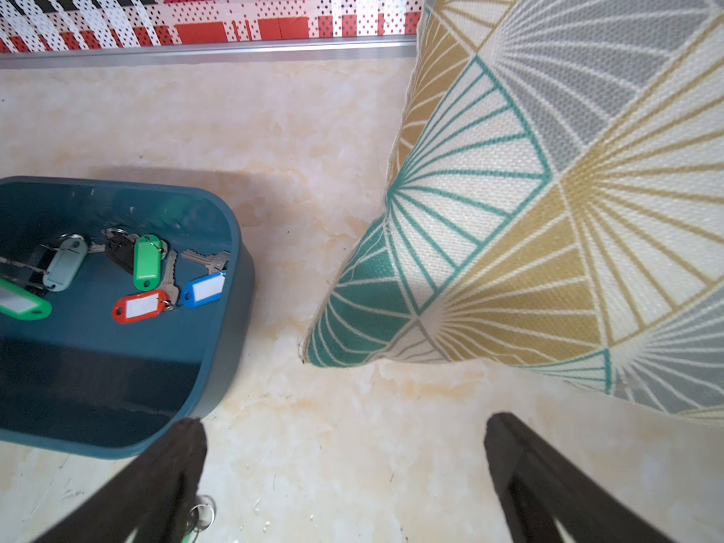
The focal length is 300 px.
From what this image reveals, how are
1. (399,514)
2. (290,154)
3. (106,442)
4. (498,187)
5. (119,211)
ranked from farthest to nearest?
(290,154) → (119,211) → (399,514) → (106,442) → (498,187)

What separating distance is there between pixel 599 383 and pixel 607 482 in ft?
0.336

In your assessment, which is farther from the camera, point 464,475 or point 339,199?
point 339,199

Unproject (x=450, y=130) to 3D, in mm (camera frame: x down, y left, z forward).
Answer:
(-60, -40, 140)

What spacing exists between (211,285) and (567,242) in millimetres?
246

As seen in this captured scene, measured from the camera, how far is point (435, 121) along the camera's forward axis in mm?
151

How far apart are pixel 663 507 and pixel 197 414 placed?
296 mm

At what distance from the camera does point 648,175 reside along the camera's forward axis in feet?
0.385

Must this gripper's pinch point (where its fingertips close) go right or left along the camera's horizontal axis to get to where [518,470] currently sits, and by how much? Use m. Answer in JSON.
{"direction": "right", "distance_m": 0.050}

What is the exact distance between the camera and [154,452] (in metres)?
0.076

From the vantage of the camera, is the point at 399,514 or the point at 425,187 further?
the point at 399,514

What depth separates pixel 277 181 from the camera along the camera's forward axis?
0.294 metres

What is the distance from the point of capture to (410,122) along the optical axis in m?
0.174

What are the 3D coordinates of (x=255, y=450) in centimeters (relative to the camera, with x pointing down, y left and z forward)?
(12.1, 7.8, 21.8)

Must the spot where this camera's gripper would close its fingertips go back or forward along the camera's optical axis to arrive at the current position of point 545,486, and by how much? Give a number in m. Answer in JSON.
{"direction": "back", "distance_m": 0.018}

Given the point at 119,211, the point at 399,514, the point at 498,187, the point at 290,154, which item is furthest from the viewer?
the point at 290,154

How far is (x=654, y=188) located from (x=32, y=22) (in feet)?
2.234

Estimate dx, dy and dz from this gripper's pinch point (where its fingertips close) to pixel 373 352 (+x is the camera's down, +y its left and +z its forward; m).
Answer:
(-0.011, -0.011, 0.061)

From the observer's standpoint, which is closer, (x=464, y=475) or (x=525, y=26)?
(x=525, y=26)

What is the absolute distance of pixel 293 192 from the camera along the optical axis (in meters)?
0.289

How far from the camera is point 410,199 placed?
0.463 ft

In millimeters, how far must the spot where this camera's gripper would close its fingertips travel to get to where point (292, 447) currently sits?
147

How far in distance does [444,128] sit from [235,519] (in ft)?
0.853

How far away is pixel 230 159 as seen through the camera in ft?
1.002

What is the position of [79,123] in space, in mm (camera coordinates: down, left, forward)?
(-161, 330, 329)

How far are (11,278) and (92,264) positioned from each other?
0.222 ft

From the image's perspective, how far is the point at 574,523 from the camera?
0.069 m
